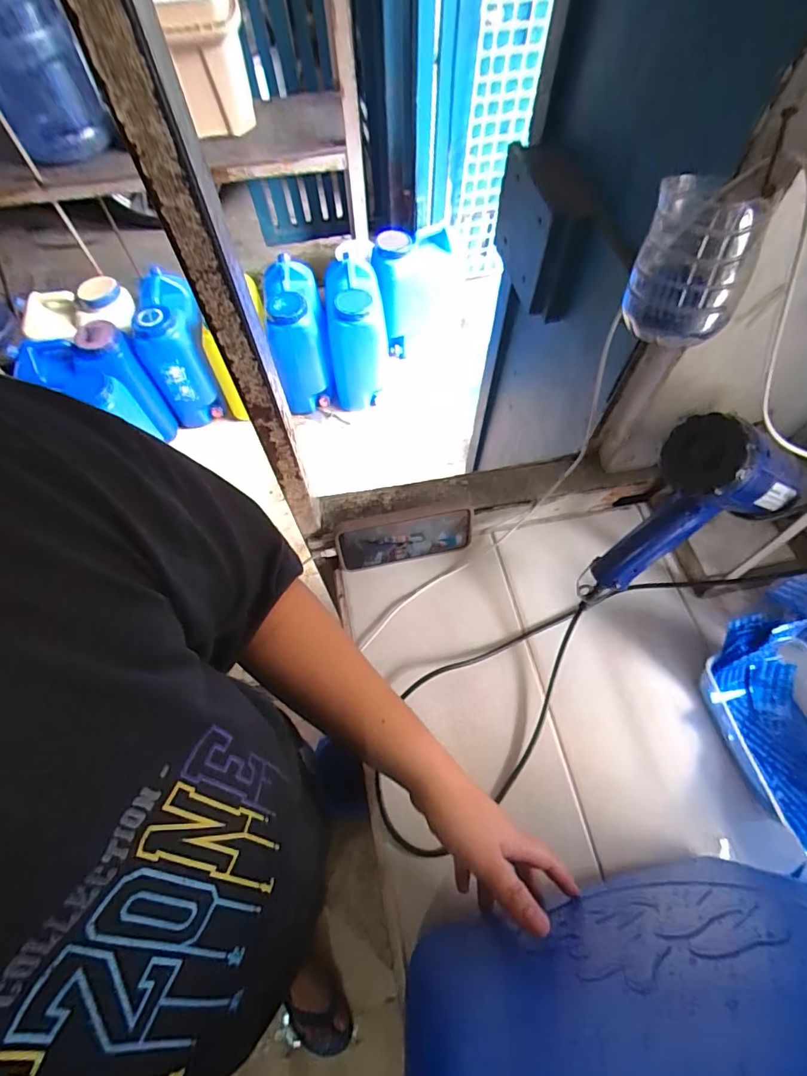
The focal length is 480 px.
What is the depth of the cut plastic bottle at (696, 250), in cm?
34.5
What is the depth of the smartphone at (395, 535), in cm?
58.0
